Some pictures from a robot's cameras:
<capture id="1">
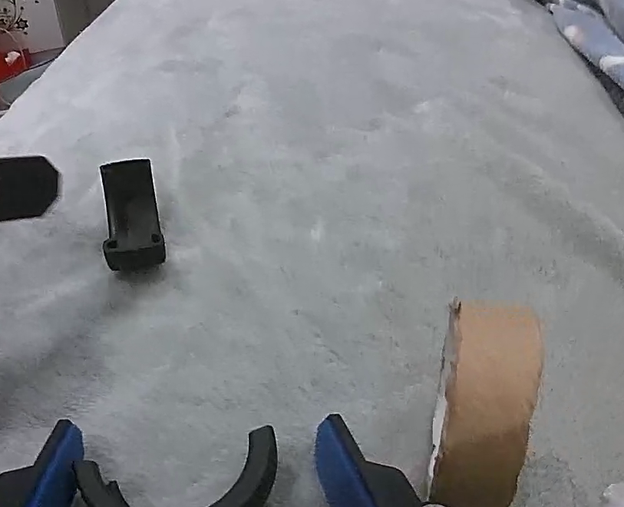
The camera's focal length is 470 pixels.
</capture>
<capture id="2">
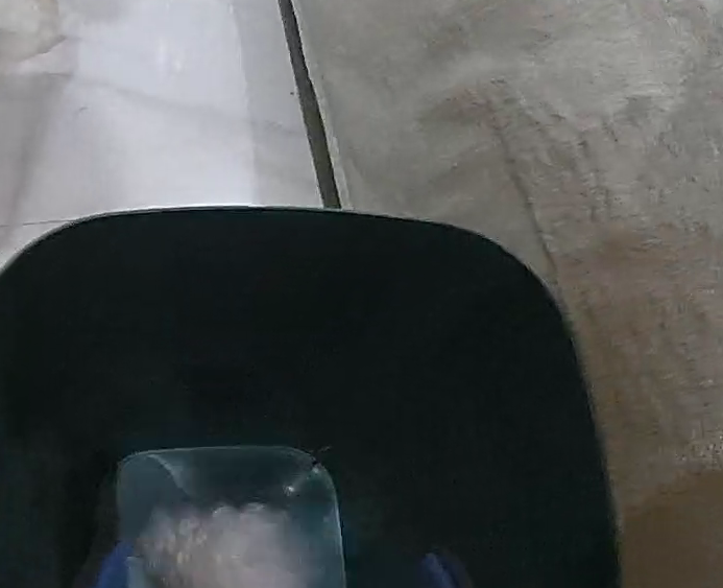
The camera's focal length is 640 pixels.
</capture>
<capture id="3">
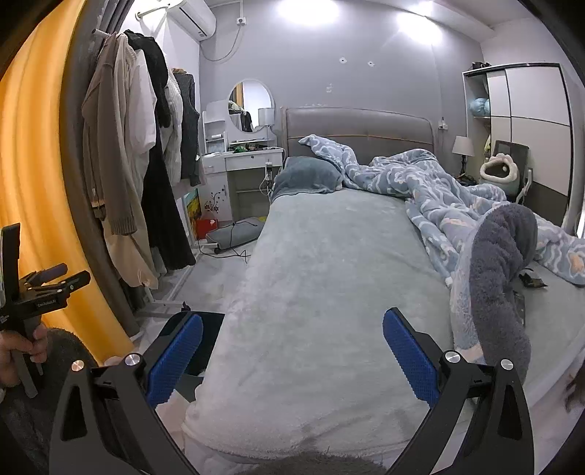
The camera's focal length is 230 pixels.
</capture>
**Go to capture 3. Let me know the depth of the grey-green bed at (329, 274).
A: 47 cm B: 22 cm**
A: 47 cm

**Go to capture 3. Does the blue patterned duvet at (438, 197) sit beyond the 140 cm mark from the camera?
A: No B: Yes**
A: No

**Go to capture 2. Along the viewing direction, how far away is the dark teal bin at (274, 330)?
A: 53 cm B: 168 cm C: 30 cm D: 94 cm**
C: 30 cm

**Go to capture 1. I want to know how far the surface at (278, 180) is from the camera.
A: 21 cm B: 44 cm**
A: 21 cm

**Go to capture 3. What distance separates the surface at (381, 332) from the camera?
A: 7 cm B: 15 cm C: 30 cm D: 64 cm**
C: 30 cm

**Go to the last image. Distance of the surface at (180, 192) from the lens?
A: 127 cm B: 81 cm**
A: 127 cm

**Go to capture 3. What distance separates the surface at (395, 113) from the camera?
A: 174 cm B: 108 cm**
A: 174 cm

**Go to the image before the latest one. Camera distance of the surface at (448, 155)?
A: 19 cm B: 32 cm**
B: 32 cm

